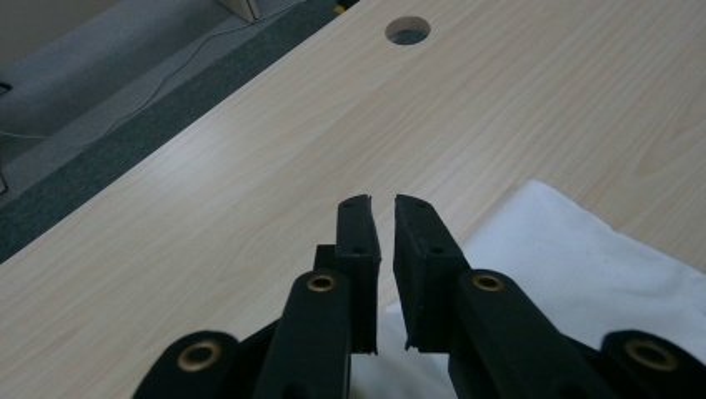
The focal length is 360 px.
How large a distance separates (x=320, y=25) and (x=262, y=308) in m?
1.60

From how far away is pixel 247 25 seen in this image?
1.66 meters

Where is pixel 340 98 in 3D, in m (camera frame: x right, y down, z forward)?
(-0.013, -0.102, 0.365)

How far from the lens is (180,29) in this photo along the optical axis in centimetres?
170.7

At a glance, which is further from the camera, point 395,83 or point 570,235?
point 395,83

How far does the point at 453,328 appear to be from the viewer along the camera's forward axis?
7.9cm

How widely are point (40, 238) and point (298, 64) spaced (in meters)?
0.31

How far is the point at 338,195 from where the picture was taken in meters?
0.31

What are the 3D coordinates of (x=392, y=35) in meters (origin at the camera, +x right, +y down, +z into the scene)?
(0.045, -0.188, 0.413)

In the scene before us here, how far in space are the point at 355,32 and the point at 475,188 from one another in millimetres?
238

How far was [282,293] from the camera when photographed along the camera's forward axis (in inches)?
10.87

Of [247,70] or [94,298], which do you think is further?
[247,70]

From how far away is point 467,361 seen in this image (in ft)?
0.23

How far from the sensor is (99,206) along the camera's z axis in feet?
1.14

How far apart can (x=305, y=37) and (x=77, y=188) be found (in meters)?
1.08

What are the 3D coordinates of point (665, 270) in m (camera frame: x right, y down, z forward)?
(0.207, 0.047, 0.237)

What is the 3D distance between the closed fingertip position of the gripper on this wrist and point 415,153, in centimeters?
21.7

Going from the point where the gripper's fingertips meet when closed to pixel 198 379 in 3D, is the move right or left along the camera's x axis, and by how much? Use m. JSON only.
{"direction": "left", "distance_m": 0.032}

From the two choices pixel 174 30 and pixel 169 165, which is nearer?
pixel 169 165

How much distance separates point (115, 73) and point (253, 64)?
2.105 ft

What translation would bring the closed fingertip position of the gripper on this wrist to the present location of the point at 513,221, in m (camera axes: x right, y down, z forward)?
(0.110, 0.009, 0.155)

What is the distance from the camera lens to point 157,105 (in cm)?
147.8

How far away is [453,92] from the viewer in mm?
348

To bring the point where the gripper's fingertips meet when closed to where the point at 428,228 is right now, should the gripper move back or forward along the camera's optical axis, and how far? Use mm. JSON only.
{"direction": "back", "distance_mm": 23}

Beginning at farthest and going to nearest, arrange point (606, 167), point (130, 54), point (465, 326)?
1. point (130, 54)
2. point (606, 167)
3. point (465, 326)

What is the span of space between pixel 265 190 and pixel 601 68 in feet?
1.09

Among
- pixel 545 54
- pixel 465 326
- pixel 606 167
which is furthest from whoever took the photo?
pixel 545 54
